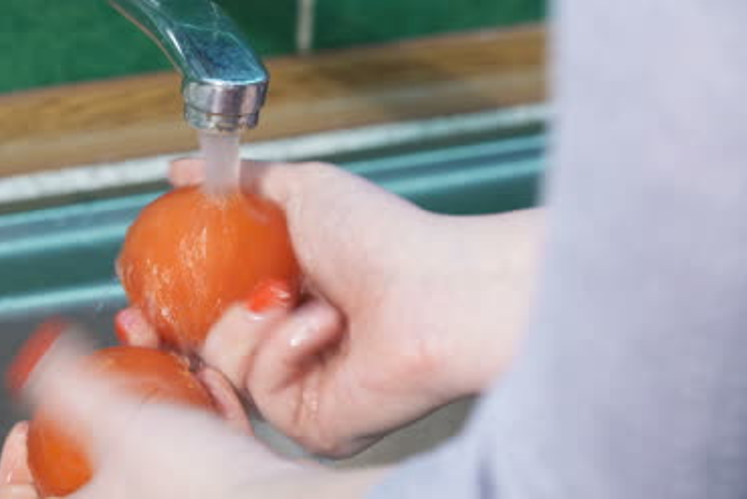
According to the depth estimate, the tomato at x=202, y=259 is 26 in from the camera.
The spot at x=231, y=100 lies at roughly 24 in from the camera.
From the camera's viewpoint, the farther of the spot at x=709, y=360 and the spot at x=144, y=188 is the spot at x=144, y=188.
